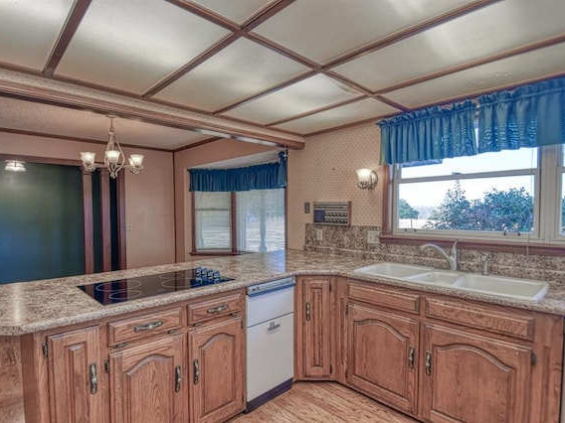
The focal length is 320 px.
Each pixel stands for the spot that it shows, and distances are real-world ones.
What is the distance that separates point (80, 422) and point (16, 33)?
1.87m

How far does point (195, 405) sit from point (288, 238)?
7.24 ft

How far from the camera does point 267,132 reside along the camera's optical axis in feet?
10.9

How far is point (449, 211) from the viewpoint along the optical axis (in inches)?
107

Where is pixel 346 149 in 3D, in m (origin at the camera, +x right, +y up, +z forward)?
(0.65, 0.64, 3.29)

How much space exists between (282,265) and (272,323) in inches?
21.5

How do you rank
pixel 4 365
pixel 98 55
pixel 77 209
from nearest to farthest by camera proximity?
pixel 98 55 < pixel 4 365 < pixel 77 209

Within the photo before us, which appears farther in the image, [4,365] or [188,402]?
[4,365]

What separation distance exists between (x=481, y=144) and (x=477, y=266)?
0.91 metres

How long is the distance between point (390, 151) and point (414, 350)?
5.30ft

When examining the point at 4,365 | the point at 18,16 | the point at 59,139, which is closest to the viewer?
the point at 18,16

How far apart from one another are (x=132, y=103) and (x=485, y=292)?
266 centimetres

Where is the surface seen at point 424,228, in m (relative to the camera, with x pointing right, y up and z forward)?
(1.25, -0.15, 2.85)

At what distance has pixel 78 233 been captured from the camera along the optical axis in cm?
559

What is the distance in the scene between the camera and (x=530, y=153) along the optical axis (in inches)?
91.7

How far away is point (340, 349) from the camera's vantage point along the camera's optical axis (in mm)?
2583

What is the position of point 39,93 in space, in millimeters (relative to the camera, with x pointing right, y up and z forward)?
(-1490, 721, 1916)

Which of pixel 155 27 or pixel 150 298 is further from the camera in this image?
pixel 150 298

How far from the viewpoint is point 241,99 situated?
246 cm

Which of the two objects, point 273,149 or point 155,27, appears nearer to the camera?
point 155,27

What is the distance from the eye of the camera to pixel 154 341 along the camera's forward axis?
1745 millimetres

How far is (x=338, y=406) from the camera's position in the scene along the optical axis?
2327 millimetres

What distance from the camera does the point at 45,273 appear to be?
5.31 metres
